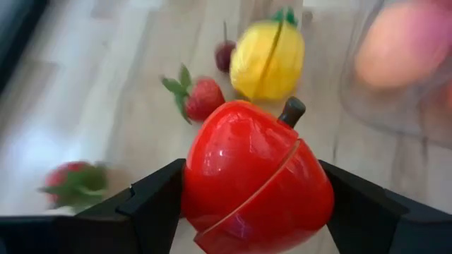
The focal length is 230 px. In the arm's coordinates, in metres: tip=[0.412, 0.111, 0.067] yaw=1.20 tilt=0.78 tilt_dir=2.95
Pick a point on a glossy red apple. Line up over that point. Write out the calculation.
Glossy red apple: pixel (258, 179)
Spot straight below the gripper: (249, 169)
Offset right in the image ≈ 0.006 m
Offset up in the image ≈ -0.014 m
Image right, in the arm's axes = (cos(yaw), sin(yaw)) = (cos(1.20), sin(1.20)) = (0.362, 0.932)
Image up, in the arm's axes = (-sin(yaw), cos(yaw)) = (-0.932, 0.362)
Move = offset right × image right + offset up × image up = 0.006 × (0.362, 0.932) + (-0.014) × (-0.932, 0.362) = (0.015, 0.001) m
Goal = tip + move = (0.412, 0.111) + (0.015, 0.001) = (0.427, 0.112) m
Distance to move = √(0.015² + 0.001²) = 0.015 m
Already lined up (within 0.02 m)? 0.015 < 0.02, so yes
